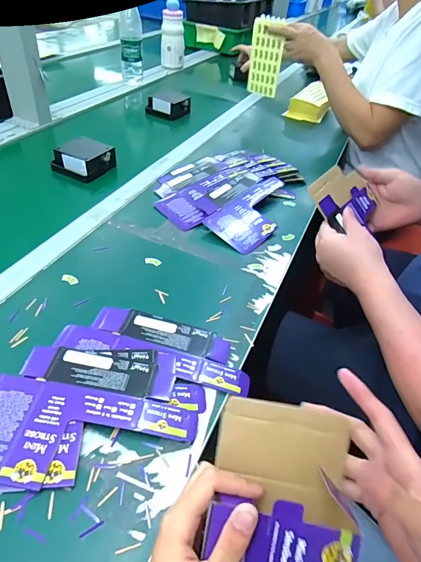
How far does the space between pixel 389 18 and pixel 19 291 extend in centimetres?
110.4

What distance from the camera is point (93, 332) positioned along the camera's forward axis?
43.5 cm

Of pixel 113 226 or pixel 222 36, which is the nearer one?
pixel 113 226

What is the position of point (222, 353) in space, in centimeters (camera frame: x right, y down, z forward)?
(1.4, 8.4, 43.4)

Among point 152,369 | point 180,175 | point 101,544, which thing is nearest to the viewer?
point 101,544

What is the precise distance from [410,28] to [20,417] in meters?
0.966

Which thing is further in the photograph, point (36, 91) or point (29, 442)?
point (36, 91)

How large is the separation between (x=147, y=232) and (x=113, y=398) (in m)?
0.293

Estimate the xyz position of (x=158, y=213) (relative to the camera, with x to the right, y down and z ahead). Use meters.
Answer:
(-0.088, -0.114, 0.627)

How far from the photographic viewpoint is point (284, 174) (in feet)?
2.498

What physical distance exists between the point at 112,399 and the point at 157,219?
0.332 metres

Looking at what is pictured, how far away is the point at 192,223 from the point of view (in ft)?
1.998

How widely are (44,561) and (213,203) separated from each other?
510mm

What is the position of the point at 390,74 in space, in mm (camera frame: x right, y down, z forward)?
(386, -441, 795)

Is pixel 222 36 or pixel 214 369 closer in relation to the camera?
pixel 214 369

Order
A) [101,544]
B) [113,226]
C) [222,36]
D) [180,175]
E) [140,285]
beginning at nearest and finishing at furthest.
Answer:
[101,544] → [140,285] → [113,226] → [180,175] → [222,36]

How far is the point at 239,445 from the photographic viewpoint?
0.938 ft

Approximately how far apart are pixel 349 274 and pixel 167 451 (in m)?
0.334

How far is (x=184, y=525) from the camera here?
0.807 ft

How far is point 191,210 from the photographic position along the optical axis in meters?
0.631

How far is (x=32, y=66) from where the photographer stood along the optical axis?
763 mm

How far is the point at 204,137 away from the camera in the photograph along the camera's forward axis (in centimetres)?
81.9

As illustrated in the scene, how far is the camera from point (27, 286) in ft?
1.589
